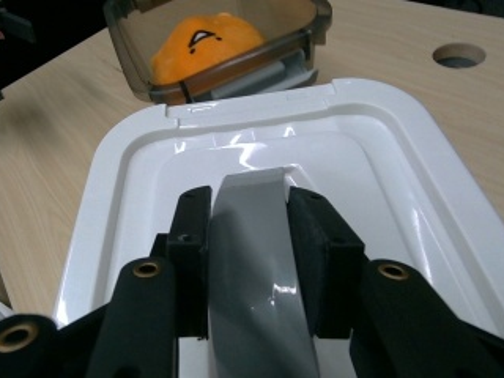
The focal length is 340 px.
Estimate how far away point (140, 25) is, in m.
0.406
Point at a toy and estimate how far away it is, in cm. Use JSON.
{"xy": [210, 38], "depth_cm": 30.7}
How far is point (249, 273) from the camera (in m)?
0.076
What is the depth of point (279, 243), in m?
0.080
